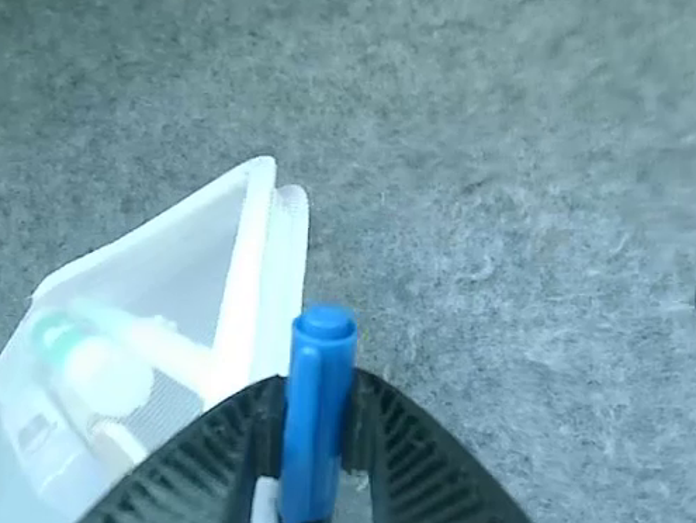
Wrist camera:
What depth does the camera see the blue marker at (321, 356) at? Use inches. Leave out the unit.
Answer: 4.5
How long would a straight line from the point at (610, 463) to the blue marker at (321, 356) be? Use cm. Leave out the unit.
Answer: 16.7
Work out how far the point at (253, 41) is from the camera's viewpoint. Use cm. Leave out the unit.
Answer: 26.5
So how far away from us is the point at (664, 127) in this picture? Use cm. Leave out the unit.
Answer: 22.1
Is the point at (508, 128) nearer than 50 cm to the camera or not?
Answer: yes
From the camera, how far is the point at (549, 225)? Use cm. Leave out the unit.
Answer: 23.5
